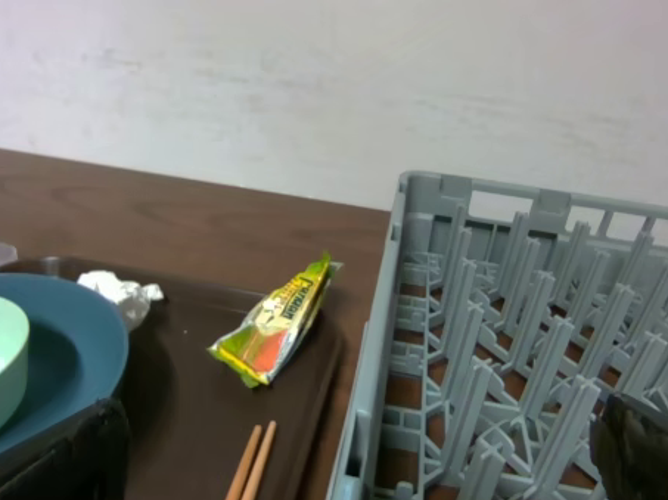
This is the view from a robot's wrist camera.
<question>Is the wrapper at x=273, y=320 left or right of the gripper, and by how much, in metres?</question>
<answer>left 0.064 metres</answer>
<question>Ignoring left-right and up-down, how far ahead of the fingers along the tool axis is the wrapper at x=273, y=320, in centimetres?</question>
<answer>24.7 centimetres</answer>
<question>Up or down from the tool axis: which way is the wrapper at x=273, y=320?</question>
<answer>down</answer>
